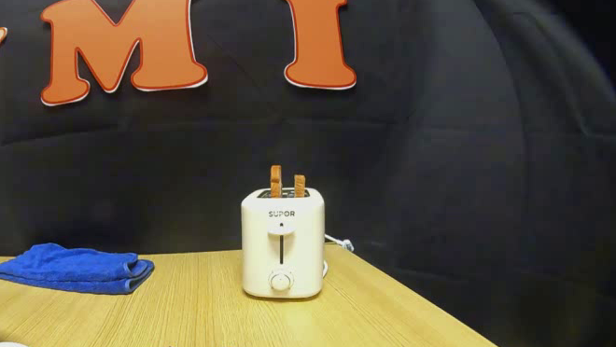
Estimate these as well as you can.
what is distance of the folded blue towel near (73,268) to the camera -> around 38.7 centimeters
How far into the scene is pixel (115,43), counting from the camera? -> around 46.6 centimeters
So which is further, pixel (240,44) or pixel (412,151)? -> pixel (412,151)
Say the depth of the cream toaster near (283,243). -> around 38.7 centimeters
The folded blue towel near (73,268) and pixel (377,50): distance? -> around 80.6 centimeters
Pixel (339,294) and pixel (377,50): which of them is farther from the lens? -> pixel (377,50)
What distance is there between the cream toaster near (283,243) and pixel (54,39)? -> around 66.6 centimeters
